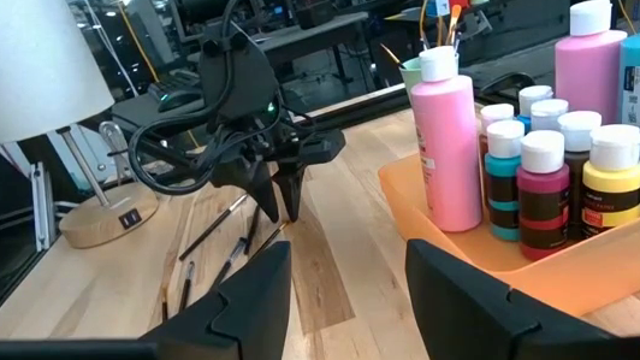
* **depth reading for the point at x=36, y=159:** 64 centimeters
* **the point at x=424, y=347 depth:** 26 centimeters
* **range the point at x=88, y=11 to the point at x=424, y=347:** 367 centimeters
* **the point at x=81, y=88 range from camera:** 51 centimeters
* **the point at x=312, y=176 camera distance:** 57 centimeters
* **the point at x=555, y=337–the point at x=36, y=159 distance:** 77 centimeters
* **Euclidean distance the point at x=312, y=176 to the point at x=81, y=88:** 33 centimeters
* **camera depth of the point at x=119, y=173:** 66 centimeters
